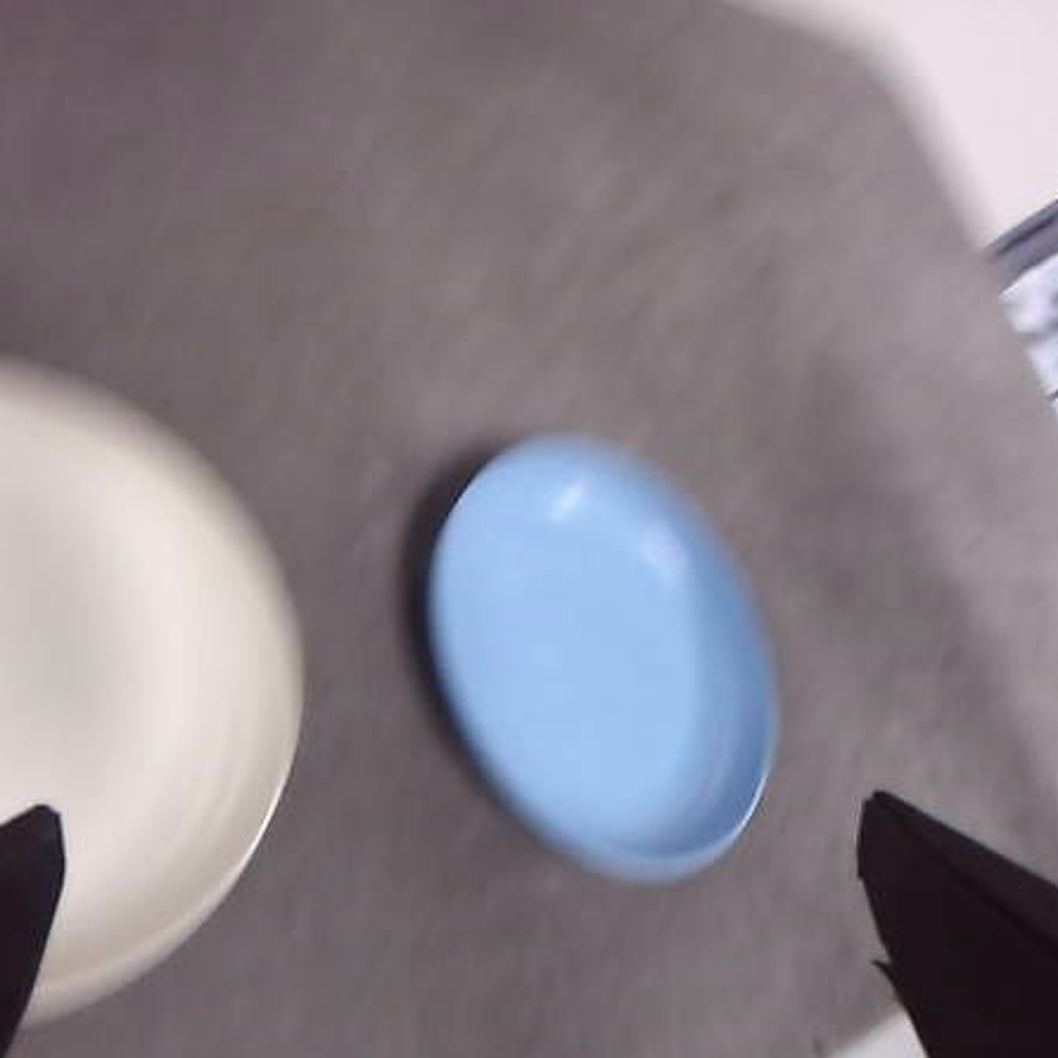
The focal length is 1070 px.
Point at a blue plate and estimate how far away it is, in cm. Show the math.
Position in the image: (594, 627)
Edge pixels: (501, 453), (705, 862)
Span in pixels = √((705 - 501)² + (862 - 453)²) = 457 px
Physical span ≈ 20.0 cm
Distance from the camera = focal length · physical span / span in pixels = 1070 · 20.0 / 457 = 46.8 cm
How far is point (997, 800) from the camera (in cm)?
67.9
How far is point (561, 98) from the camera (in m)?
0.664
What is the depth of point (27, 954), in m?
0.113
